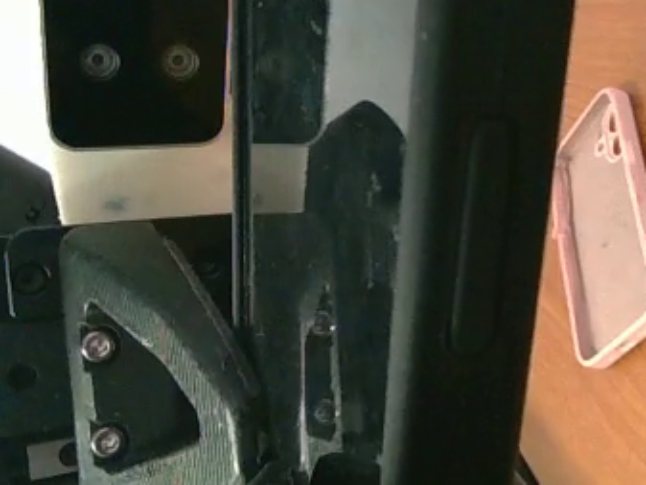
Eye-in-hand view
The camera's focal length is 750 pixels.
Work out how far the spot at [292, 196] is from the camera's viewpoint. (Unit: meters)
0.105

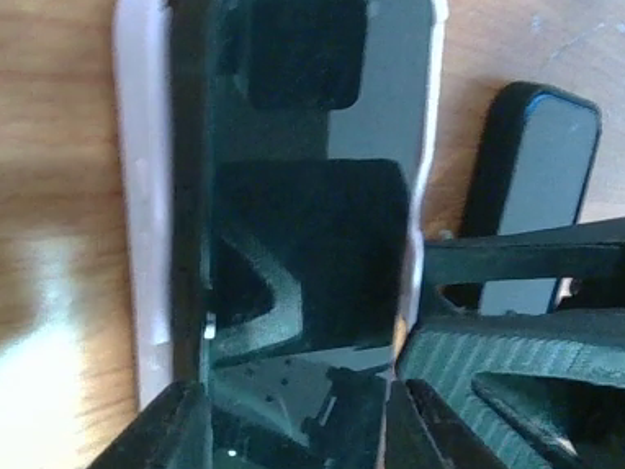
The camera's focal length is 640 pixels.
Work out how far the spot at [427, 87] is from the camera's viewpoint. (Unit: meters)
0.137

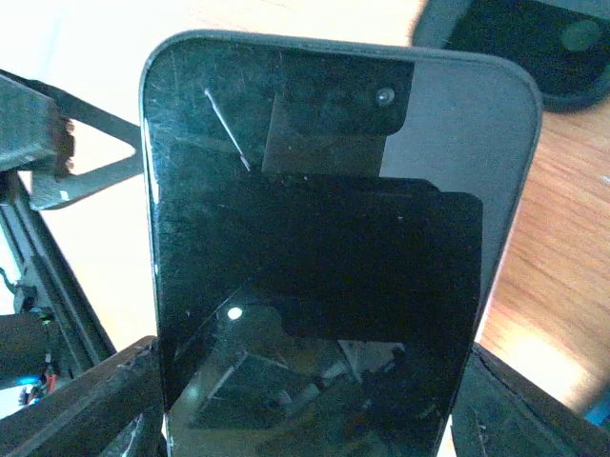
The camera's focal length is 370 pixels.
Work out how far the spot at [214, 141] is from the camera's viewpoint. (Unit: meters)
0.071

